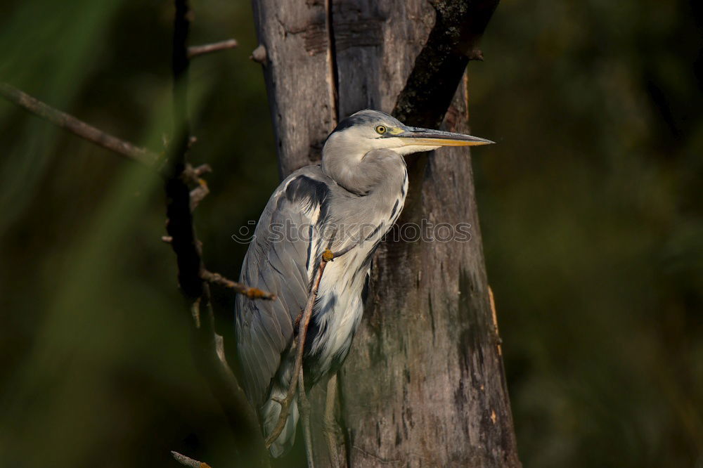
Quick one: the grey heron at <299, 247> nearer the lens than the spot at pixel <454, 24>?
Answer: No
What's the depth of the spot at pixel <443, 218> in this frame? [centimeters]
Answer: 137.5 centimeters
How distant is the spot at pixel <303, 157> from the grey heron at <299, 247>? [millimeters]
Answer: 126 millimeters
